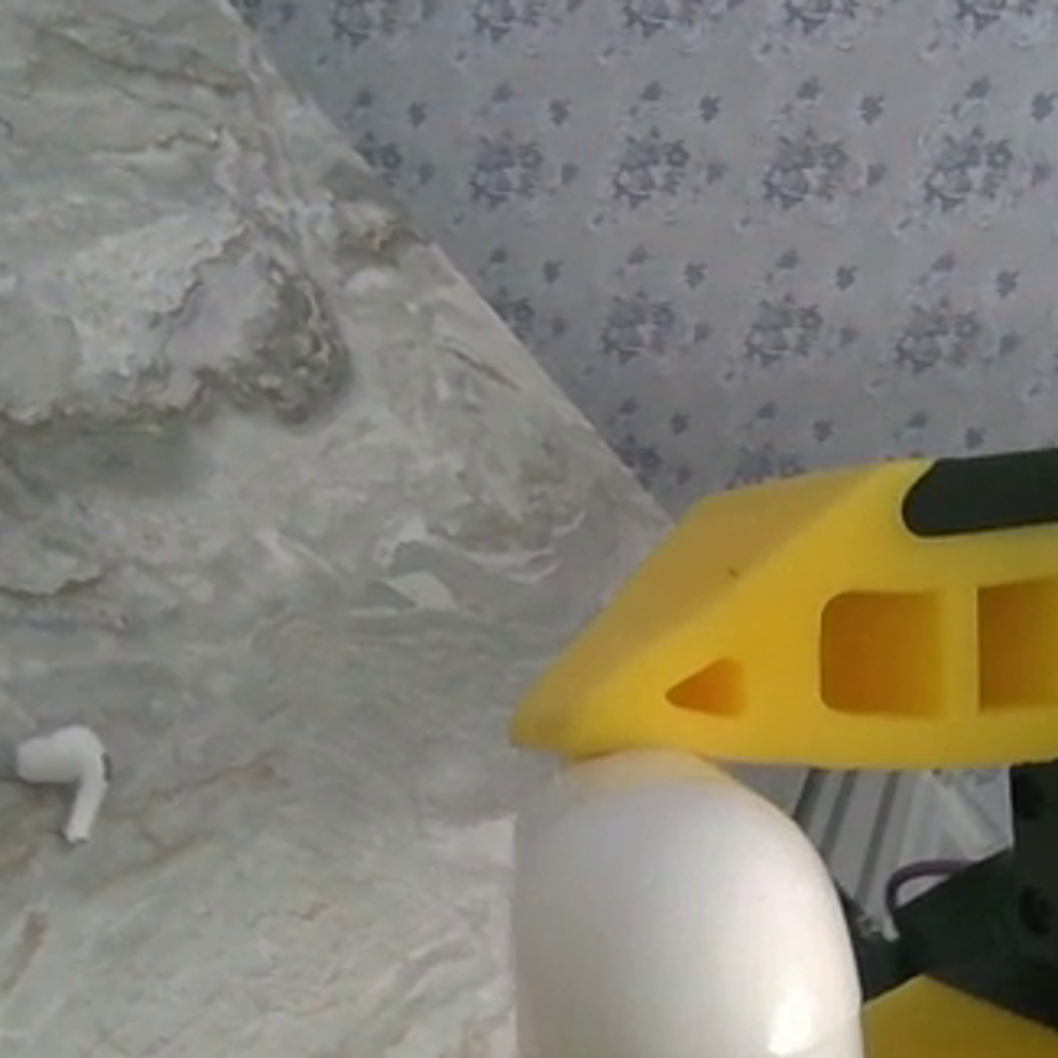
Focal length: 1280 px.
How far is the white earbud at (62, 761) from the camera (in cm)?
33.7
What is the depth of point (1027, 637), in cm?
10.9
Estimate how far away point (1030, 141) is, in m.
0.65
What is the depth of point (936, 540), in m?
0.10
